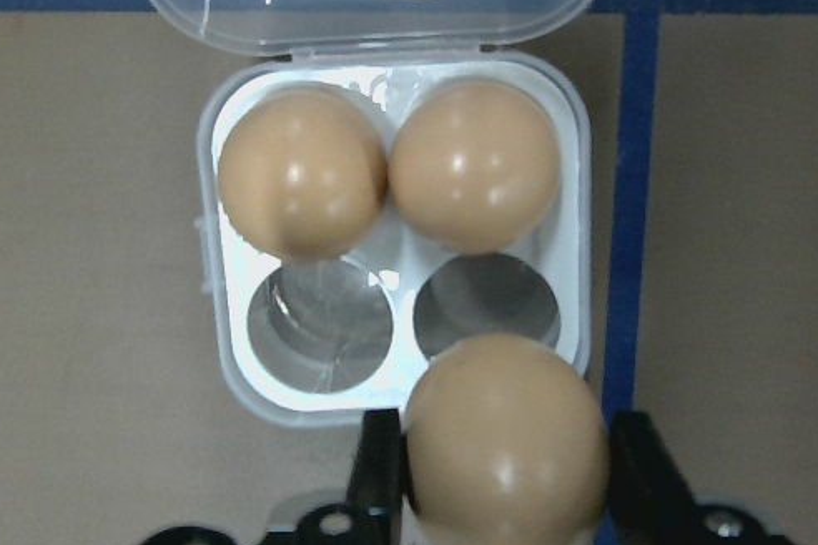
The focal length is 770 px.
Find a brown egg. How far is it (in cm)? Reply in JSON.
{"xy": [301, 165], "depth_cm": 17.7}
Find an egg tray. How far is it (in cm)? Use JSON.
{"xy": [328, 341], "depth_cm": 22.9}
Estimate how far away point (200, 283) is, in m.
0.245
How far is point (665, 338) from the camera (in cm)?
24.1
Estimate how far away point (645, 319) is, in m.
0.240
